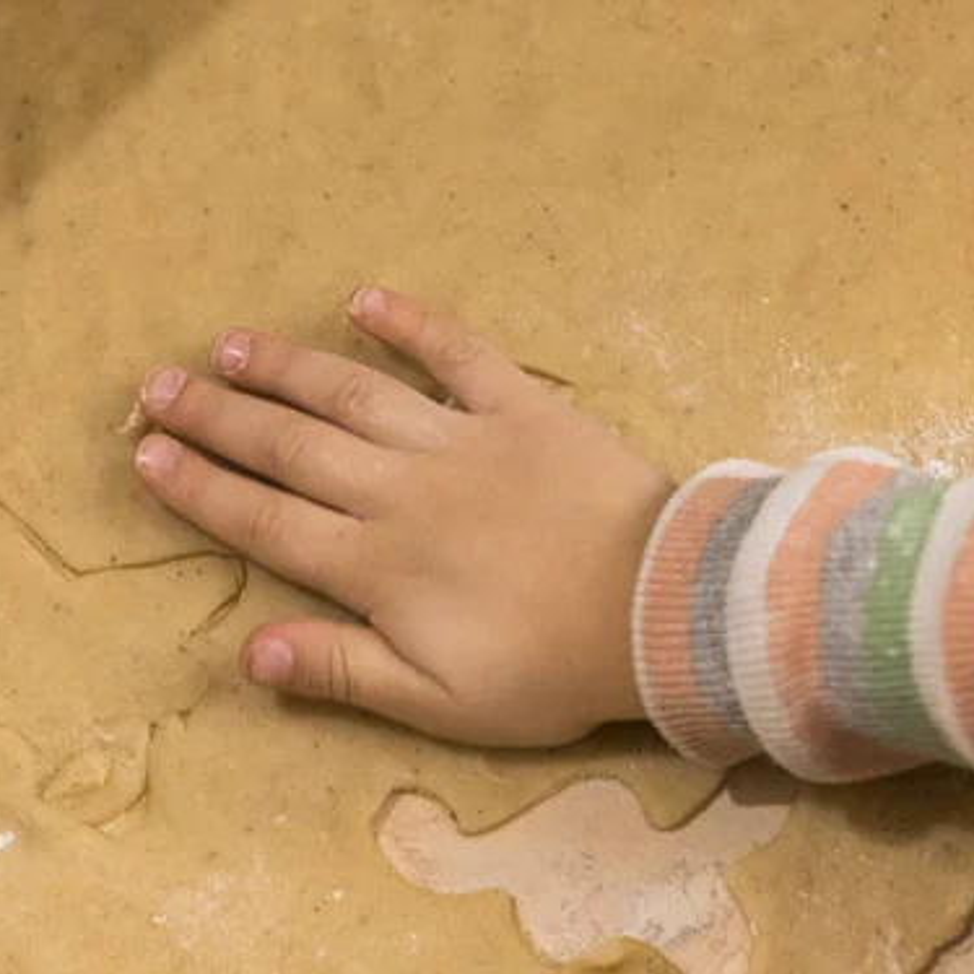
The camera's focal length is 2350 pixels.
Whats the length of the knit cuff
(in millimetres) Answer in a sentence. In real life, the knit cuff is about 57 millimeters long.
I need the actual distance from the cut-out dough shape @ x=603, y=874 to the knit cuff @ x=697, y=614, not the on-screen one. (in millimetres) Answer in a sentence. A string stretched from the cut-out dough shape @ x=603, y=874 to the knit cuff @ x=697, y=614 would measure 67 millimeters.
